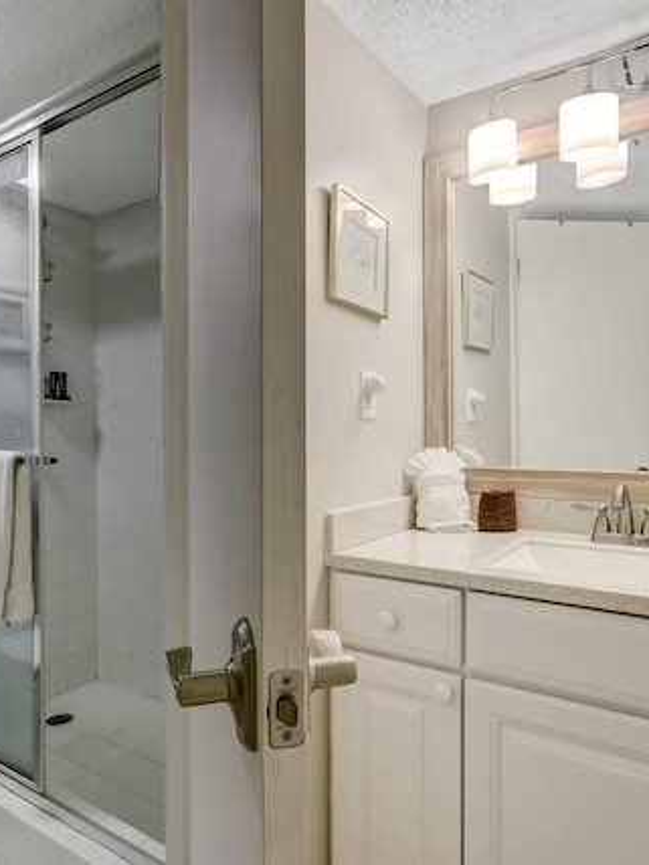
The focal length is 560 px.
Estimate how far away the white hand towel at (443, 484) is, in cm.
164.6
